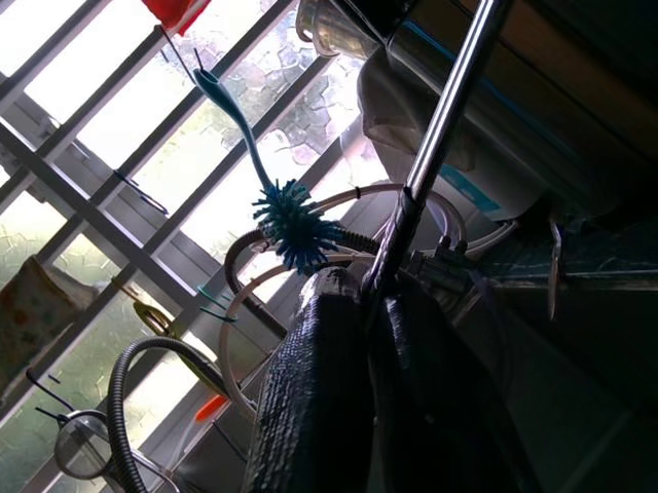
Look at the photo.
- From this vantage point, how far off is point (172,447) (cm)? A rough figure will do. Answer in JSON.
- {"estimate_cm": 55}
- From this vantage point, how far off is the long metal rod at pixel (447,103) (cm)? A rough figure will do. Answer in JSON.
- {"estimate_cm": 8}
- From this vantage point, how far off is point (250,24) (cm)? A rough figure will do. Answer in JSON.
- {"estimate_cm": 63}
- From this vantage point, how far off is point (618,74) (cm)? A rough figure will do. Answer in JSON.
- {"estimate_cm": 30}
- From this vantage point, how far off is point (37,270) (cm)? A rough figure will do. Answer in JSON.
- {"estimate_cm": 55}
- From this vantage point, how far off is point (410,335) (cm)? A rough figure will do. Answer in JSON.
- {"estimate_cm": 7}
